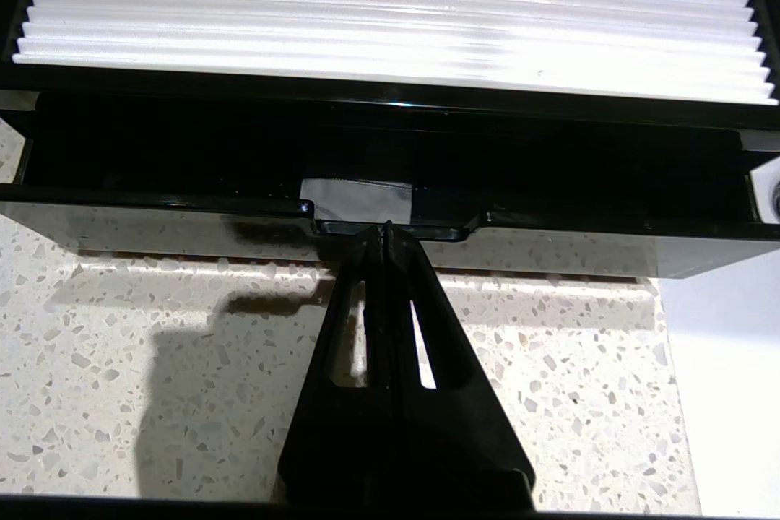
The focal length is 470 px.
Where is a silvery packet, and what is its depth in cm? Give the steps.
Pixel: (354, 200)
Edge pixels: (303, 198), (411, 203)
Size in pixels = √((411 − 303)² + (203 − 198)²) = 108 px
Actual size ≈ 3.7 cm
Distance from the camera = focal length × actual size ÷ size in pixels = 470 × 3.7 ÷ 108 = 16.1 cm
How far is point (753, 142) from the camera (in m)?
0.122
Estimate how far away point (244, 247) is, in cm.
14.7
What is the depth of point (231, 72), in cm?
11.6
